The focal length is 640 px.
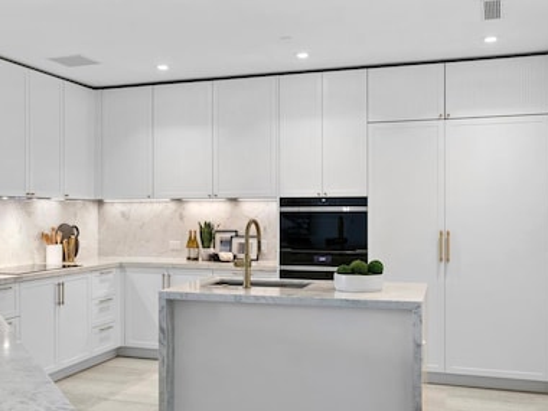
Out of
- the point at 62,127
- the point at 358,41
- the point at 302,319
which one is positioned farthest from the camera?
the point at 62,127

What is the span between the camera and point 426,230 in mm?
5247

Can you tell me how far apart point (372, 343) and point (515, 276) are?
6.85 ft

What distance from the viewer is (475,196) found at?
5157 millimetres

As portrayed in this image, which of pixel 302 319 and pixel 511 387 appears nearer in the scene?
pixel 302 319

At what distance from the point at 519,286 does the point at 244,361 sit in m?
2.50

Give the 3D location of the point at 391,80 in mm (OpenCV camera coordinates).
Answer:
(967, -1039, 5366)

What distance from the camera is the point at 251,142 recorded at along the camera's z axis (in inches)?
227

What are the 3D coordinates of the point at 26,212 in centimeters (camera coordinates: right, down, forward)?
(-223, 6, 559)

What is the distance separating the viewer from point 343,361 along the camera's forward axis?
11.5 feet

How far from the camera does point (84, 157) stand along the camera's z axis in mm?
6036

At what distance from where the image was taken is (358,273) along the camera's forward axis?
3.55 meters

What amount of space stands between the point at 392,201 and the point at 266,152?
1209 mm

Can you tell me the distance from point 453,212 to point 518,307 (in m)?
0.88

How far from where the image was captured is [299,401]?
140 inches

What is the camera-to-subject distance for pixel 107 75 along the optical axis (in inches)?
223

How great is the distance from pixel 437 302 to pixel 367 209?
933 mm

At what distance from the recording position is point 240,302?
3.58 metres

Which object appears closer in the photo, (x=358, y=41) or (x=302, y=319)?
(x=302, y=319)

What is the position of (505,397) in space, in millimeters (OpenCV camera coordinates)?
(1728, 1439, 4882)

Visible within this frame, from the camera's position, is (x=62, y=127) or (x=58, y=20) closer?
(x=58, y=20)

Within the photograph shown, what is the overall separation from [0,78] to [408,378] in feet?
12.1

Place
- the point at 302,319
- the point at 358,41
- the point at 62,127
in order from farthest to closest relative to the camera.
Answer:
the point at 62,127
the point at 358,41
the point at 302,319
